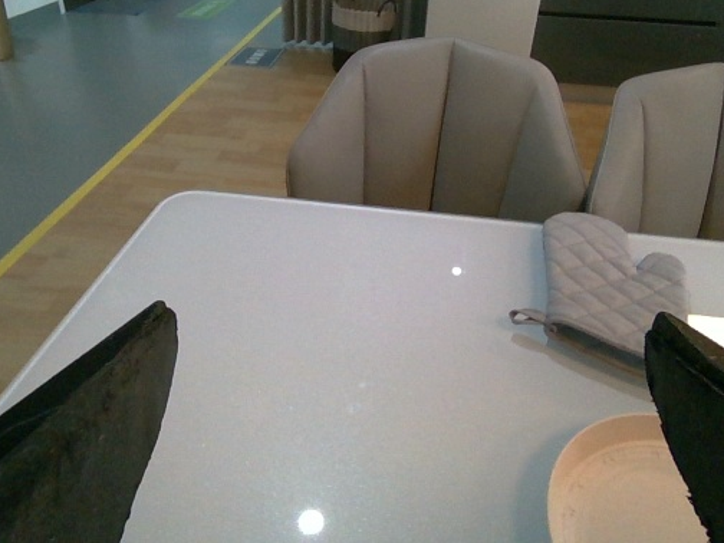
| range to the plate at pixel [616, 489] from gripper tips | 42 centimeters |
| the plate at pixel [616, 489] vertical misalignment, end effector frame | down: 33 centimeters |
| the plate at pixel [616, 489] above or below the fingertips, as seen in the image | below |
